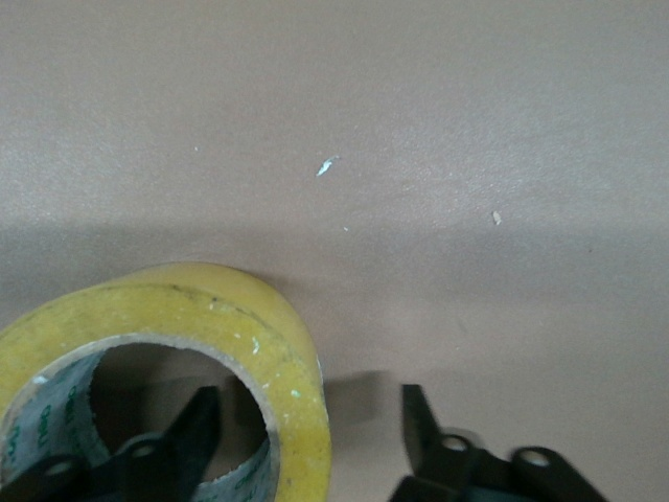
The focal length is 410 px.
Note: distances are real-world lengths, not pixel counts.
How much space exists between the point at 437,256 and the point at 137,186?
0.12 metres

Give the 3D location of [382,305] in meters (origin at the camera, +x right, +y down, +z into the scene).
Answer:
(0.018, 0.021, 0.159)

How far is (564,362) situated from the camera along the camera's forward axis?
0.17 metres

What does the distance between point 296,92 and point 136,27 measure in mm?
61

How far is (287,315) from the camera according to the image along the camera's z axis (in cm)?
13.8

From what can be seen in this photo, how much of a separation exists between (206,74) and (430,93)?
84mm

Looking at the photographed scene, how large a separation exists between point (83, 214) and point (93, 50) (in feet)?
0.19

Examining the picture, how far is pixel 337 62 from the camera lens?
0.492 ft

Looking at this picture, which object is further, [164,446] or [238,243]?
[238,243]

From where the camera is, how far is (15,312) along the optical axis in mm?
148

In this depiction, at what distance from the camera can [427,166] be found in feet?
0.51

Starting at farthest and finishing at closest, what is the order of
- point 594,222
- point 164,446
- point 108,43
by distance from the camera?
point 594,222, point 108,43, point 164,446

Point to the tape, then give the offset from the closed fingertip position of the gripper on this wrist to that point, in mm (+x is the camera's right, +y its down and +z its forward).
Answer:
(251,335), offset (-12, -38, -56)

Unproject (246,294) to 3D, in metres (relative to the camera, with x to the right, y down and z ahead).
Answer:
(-0.028, 0.013, 0.124)

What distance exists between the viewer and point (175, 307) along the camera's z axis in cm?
10.5

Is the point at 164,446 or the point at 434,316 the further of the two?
the point at 434,316

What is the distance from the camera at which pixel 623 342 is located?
0.17 metres

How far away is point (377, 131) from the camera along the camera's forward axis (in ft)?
0.50
